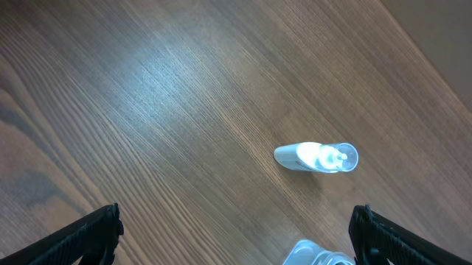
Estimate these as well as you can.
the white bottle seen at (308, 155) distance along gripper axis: 0.17 m
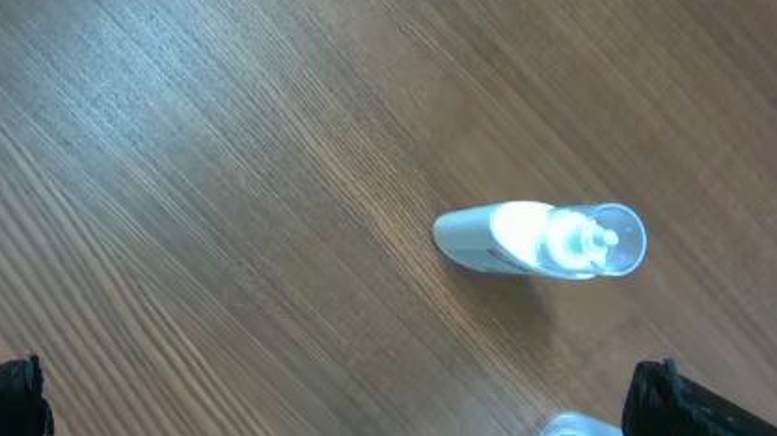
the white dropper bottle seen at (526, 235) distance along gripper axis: 0.17 m
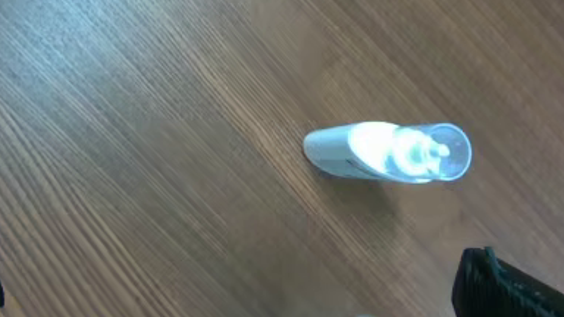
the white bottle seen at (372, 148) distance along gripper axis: 0.17 m
